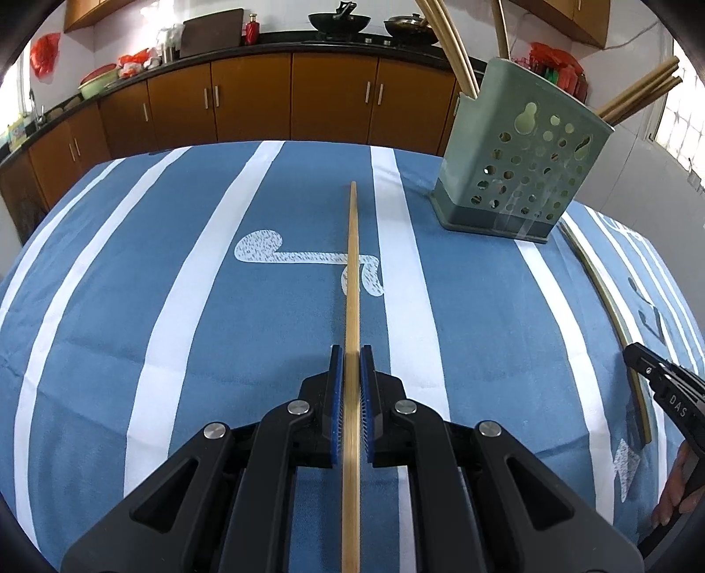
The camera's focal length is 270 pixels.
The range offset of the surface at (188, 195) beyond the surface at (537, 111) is 86 mm.
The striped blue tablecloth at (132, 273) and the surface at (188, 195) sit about 96 mm from each other.
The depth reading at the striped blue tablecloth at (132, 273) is 148 mm.
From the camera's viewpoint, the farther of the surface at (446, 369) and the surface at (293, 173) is the surface at (293, 173).
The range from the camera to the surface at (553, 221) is 205 mm.
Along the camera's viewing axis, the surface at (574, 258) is 221 mm out.
